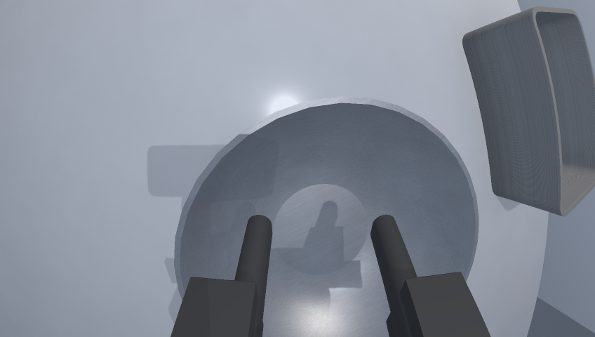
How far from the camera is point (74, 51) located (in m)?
0.155

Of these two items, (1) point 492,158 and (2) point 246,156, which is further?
(1) point 492,158

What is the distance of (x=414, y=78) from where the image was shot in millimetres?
194

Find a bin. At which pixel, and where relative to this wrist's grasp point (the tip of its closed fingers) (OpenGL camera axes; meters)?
(532, 108), offset (0.161, 0.069, -0.032)

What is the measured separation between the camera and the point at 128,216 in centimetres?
17.9

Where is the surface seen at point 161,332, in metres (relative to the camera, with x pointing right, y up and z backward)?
(-0.120, -0.145, -0.194)

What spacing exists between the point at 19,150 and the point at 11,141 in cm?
1.6

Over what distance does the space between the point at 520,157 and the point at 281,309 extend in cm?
22.2

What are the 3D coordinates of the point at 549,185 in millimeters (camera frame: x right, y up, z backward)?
(191, -13, -147)

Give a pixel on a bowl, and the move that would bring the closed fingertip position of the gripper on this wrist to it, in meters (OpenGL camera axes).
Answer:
[330,211], offset (0.013, -0.005, -0.079)

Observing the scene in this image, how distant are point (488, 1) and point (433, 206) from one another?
21.8 cm

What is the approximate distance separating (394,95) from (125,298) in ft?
0.904

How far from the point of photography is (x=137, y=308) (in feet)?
0.619

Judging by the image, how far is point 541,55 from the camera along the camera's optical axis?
0.123 metres

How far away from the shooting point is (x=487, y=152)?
0.213m

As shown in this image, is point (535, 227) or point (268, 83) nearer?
point (268, 83)

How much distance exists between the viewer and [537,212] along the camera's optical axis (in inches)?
9.32

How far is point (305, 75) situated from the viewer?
0.602 ft

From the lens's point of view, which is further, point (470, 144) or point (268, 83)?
point (470, 144)
